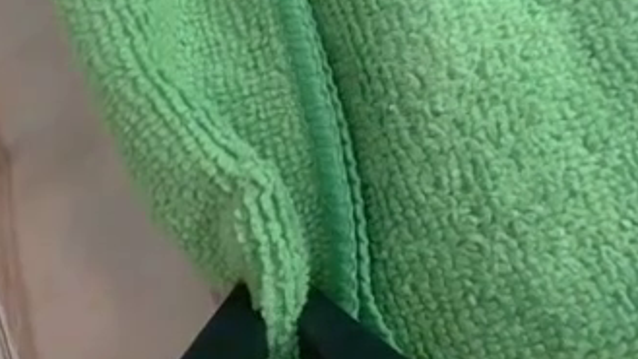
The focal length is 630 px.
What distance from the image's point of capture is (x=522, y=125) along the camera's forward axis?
0.109 m

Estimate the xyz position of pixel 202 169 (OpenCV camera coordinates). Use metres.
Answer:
(-0.021, -0.002, 0.109)

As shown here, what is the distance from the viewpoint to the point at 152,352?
0.386ft

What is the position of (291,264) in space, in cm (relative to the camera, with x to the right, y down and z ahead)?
(-0.5, 1.4, 10.3)

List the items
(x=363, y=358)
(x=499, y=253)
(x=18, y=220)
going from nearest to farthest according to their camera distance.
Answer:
(x=363, y=358) → (x=499, y=253) → (x=18, y=220)

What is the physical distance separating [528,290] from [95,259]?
8.0cm

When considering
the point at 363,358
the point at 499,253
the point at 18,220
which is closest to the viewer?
the point at 363,358

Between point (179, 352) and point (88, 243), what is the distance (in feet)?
0.097

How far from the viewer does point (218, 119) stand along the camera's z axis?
0.373ft

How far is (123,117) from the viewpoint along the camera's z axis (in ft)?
0.373

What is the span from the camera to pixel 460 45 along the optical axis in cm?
11.2

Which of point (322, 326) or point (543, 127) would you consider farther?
point (543, 127)

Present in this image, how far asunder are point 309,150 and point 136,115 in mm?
32

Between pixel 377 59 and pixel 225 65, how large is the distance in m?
0.028

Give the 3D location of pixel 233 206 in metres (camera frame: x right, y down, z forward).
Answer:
(-0.015, 0.005, 0.106)

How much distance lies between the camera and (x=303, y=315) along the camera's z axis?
9.2cm

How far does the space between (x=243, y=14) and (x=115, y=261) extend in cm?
5.5

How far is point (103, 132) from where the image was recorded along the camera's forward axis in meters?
0.127

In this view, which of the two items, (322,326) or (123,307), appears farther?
(123,307)

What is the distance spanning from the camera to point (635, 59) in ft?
0.363

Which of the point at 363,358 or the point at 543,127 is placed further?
the point at 543,127

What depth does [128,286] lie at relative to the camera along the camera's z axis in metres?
0.121
